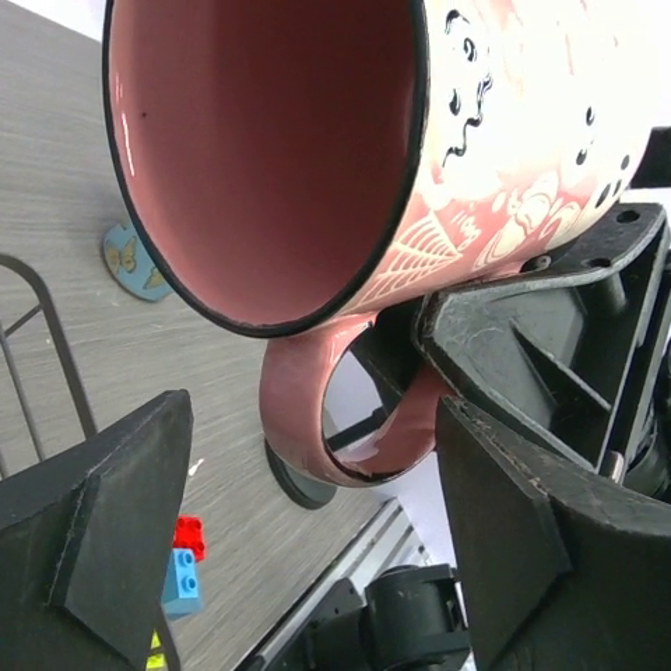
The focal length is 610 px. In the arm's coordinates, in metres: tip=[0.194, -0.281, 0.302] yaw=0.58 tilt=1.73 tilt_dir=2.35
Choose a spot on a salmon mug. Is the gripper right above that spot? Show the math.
Salmon mug: pixel (368, 147)
Going straight down, the gripper lands at: (308, 411)
Gap right in the image ≈ -0.029 m (measured in the arm's xy plane; from this camera angle, the point appears right of the landing spot)
Gap up in the image ≈ 0.047 m
Image right, in the arm's axes = (cos(yaw), sin(yaw)) = (cos(0.58), sin(0.58)) = (0.836, 0.548)
Image up, in the arm's axes = (-sin(yaw), cos(yaw)) = (-0.548, 0.836)
Move = gap right × image right + gap up × image up = -0.029 × (0.836, 0.548) + 0.047 × (-0.548, 0.836) = (-0.050, 0.023) m
Goal = tip + move = (0.194, -0.281) + (-0.050, 0.023) = (0.144, -0.258) m
Distance to move = √((-0.050)² + 0.023²) = 0.055 m
Lined up (within 0.02 m)? 0.055 ≥ 0.02, so no
